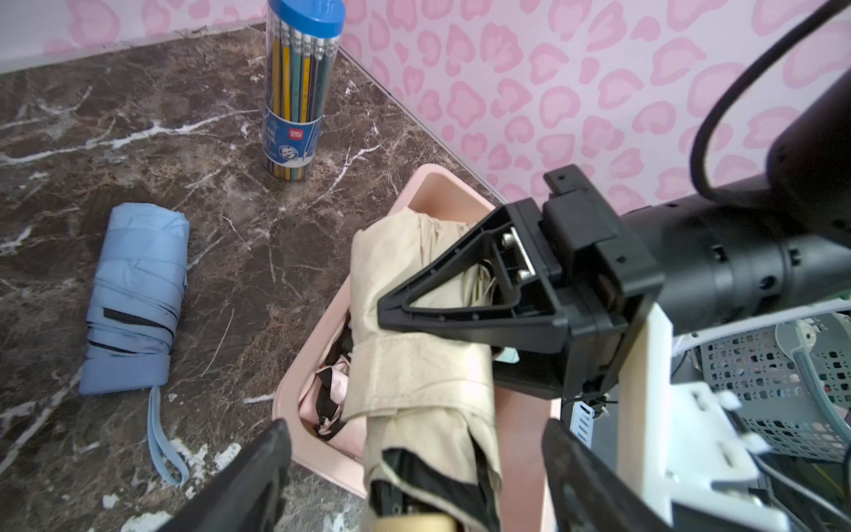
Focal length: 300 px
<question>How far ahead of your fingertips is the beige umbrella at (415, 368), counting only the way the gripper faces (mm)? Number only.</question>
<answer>28</answer>
